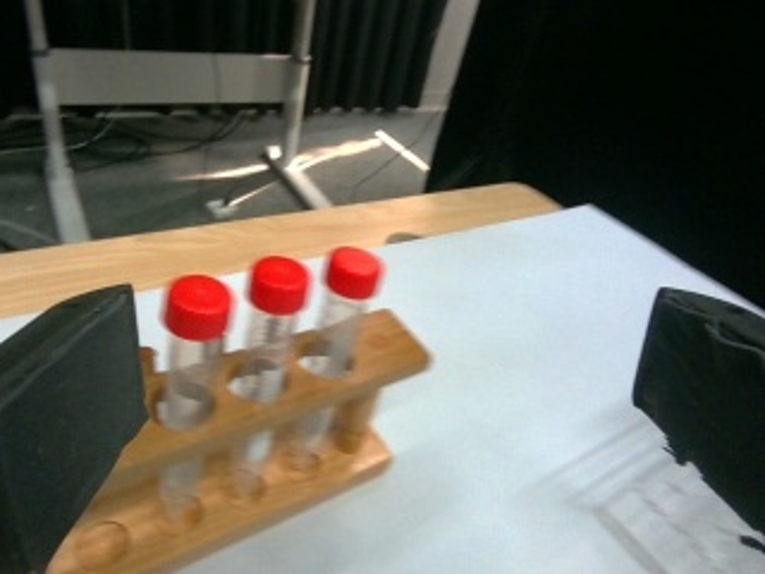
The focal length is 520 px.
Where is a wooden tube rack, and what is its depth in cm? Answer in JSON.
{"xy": [123, 539], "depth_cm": 20.8}
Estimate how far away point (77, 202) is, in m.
1.44
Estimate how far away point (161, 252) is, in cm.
41.5
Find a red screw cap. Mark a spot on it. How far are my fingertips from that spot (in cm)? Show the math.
Where the fingertips would meet: pixel (387, 317), depth ≈ 11.2 cm
Red screw cap: pixel (197, 304), depth ≈ 15.5 cm
Forward = object depth − fingertip depth = 15.5 − 11.2 = 4.3 cm
Right of the fingertips ≈ -5.3 cm
Down from the fingertips ≈ -0.1 cm
Distance = √(forward² + right² + down²) = √(4.3² + (-5.3)² + (-0.1)²) = 6.8 cm
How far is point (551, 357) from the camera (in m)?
0.37
